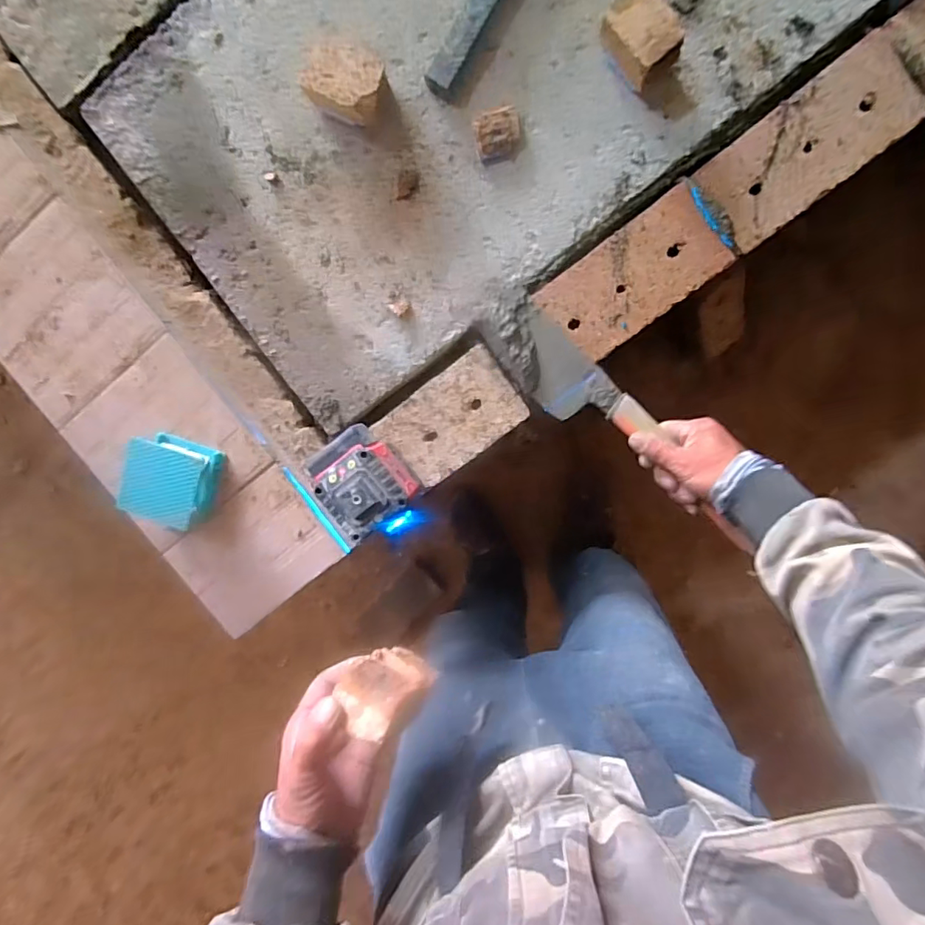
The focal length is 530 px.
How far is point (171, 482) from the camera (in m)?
0.613
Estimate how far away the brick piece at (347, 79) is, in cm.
57.9
